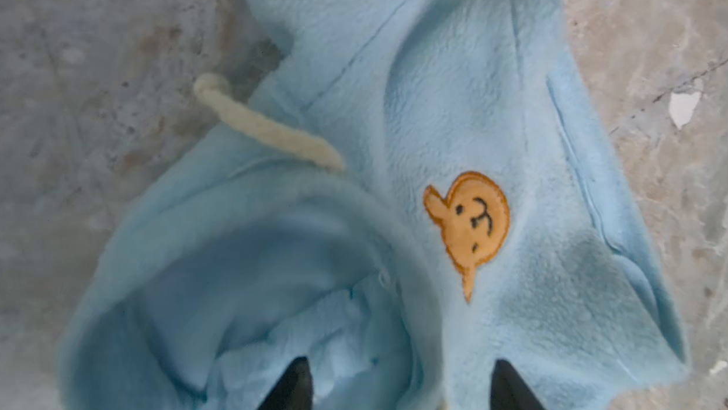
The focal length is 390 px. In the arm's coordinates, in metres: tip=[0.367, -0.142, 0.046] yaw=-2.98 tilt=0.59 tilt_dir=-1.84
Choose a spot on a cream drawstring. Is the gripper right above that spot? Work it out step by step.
Cream drawstring: at (308, 147)
Spot straight below the gripper: (375, 343)
Offset right in the image: about -0.021 m
Offset up in the image: about 0.052 m
Image right, in the arm's axes = (cos(yaw), sin(yaw)) = (cos(-2.98), sin(-2.98)) = (-0.987, -0.161)
Image up, in the arm's axes = (-sin(yaw), cos(yaw)) = (0.161, -0.987)
Move = offset right * image right + offset up * image up = -0.021 * (-0.987, -0.161) + 0.052 * (0.161, -0.987) = (0.029, -0.048) m
New position = tip + move = (0.367, -0.142) + (0.029, -0.048) = (0.396, -0.190) m
Length of the move = sqrt(0.029^2 + (-0.048)^2) = 0.056 m
Lined up (within 0.02 m)? 0.056 >= 0.02, so no
